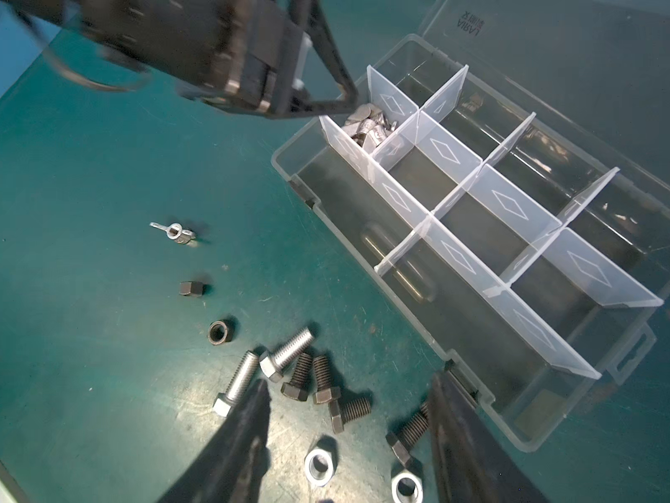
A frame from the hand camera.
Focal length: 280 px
### Find the depth of the spot at pixel column 182, row 295.
approximately 11.3 inches

### Find the depth of the spot at pixel column 171, row 314.
approximately 11.8 inches

### Find the depth of the spot at pixel column 146, row 215.
approximately 13.3 inches

### Find the depth of the spot at pixel column 146, row 329.
approximately 11.8 inches

